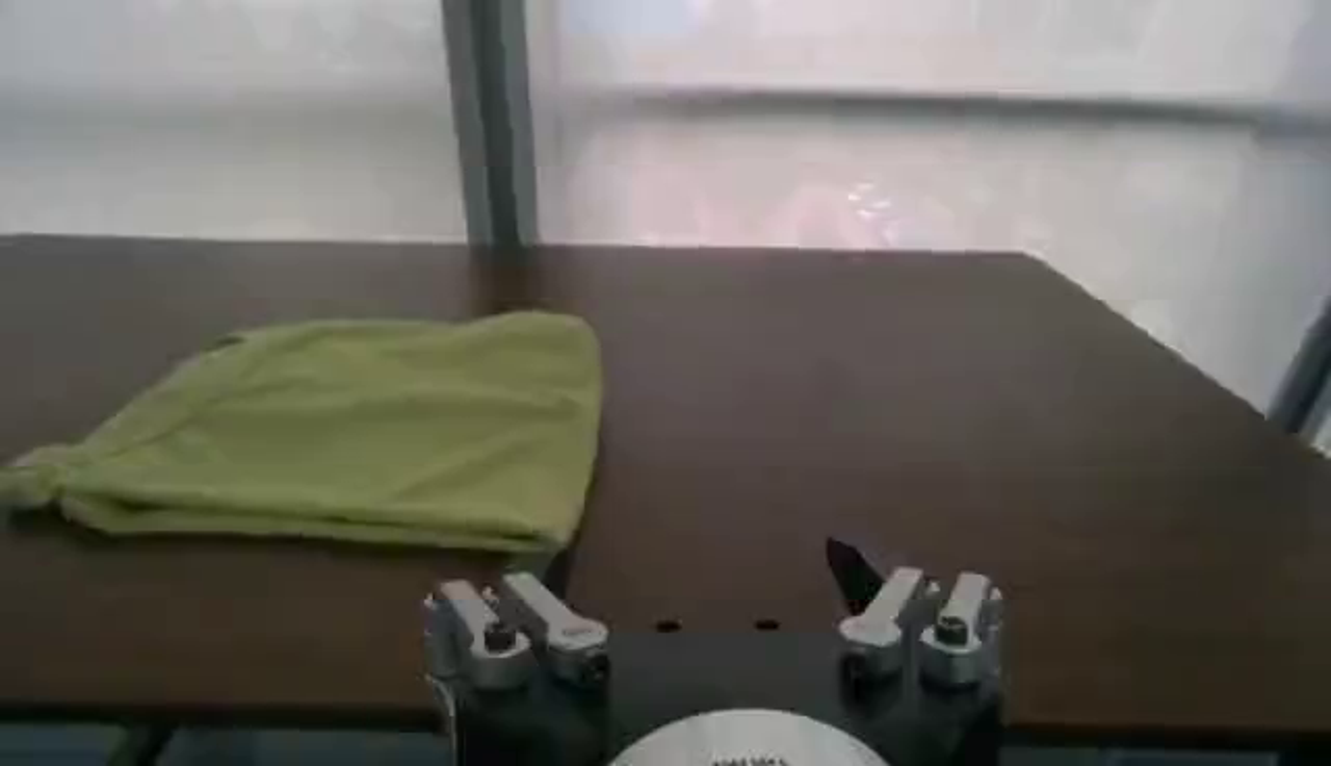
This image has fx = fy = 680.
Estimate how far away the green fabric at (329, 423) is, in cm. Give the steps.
Actual span ≈ 30.4 cm
Edges: (117, 414), (595, 435)
Span in pixels = √((595 - 117)² + (435 - 414)²) = 478 px
Depth = focal length × actual span / span in pixels = 680 × 30.4 / 478 = 43.2 cm
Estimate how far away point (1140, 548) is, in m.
0.354
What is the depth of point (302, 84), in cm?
84.9
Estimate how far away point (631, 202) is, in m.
0.948
